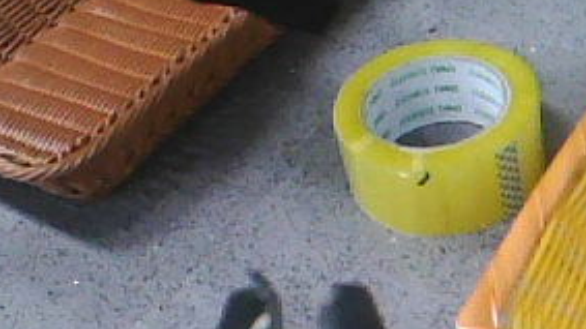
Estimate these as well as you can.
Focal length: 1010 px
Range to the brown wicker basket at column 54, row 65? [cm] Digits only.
72.6

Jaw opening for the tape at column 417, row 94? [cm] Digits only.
10.4

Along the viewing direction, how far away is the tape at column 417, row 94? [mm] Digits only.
595

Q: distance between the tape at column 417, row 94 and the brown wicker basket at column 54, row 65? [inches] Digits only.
10.9

